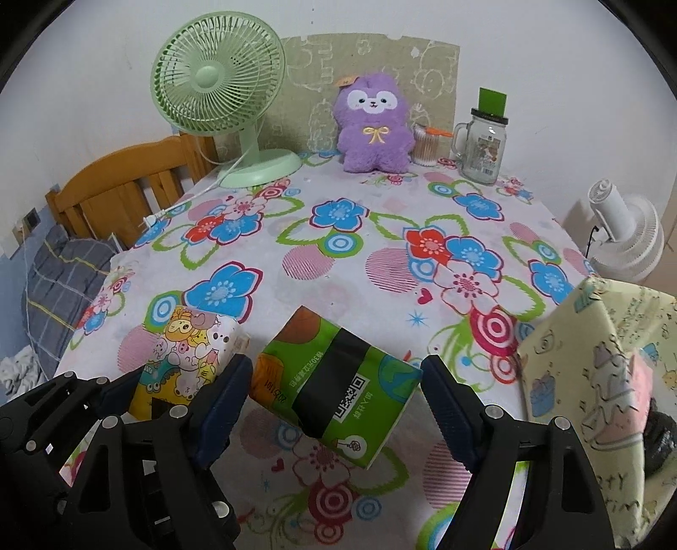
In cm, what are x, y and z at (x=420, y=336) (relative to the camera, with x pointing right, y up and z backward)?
(6.8, -3.8, -20.0)

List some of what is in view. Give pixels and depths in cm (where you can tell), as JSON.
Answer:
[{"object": "white fan", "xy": [626, 233]}, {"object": "green tissue pack", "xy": [334, 381], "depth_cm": 11.0}]

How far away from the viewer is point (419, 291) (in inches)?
9.21

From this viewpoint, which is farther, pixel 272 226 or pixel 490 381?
pixel 272 226

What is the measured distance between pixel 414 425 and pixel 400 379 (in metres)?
0.070

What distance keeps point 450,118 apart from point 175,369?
637mm

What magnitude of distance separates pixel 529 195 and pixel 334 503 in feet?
1.897

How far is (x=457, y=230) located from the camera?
11.85 inches

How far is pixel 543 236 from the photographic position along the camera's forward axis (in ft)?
0.978

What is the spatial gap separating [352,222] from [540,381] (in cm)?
26.9

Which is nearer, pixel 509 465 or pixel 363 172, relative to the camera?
pixel 509 465

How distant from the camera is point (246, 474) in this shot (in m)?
0.132

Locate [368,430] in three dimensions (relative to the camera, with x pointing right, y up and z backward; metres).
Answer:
(0.013, -0.058, -0.097)

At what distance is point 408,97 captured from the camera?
0.429 metres

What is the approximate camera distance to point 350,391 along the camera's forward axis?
107 millimetres

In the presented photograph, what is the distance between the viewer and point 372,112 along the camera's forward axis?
37.8cm

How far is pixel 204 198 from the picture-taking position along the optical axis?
1.340ft
